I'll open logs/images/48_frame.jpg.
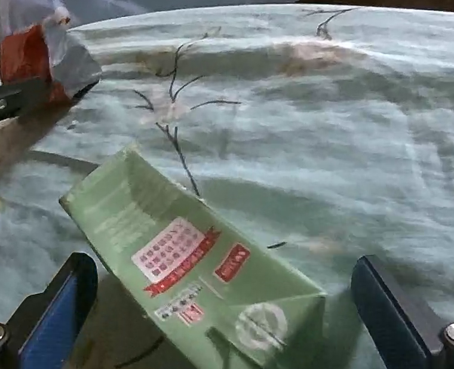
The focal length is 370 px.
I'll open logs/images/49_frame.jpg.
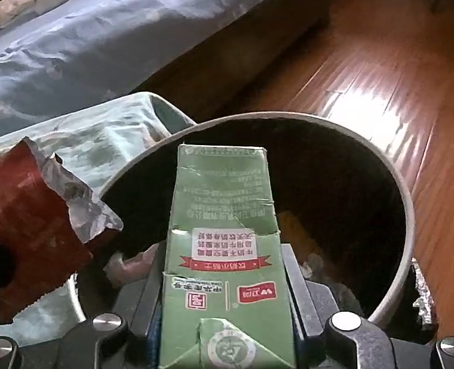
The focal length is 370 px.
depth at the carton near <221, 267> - 93 mm.
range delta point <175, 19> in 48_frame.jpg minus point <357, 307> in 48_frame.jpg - 141 mm.
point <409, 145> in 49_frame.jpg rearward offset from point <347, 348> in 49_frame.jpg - 883 mm.
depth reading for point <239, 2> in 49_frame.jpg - 1100 mm.
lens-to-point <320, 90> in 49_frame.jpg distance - 1266 mm.
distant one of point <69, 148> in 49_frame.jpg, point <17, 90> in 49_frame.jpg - Point <17, 90> in 49_frame.jpg.
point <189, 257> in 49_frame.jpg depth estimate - 95 mm.
